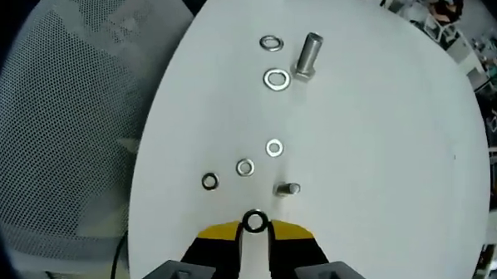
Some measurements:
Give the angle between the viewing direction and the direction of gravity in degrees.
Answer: Roughly 17 degrees.
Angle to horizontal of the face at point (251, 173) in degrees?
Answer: Roughly 0 degrees.
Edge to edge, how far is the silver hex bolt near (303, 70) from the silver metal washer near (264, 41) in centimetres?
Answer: Roughly 4 centimetres.
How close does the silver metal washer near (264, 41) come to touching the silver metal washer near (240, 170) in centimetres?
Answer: Roughly 16 centimetres.
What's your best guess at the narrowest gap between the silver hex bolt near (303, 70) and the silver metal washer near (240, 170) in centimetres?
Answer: Roughly 12 centimetres.
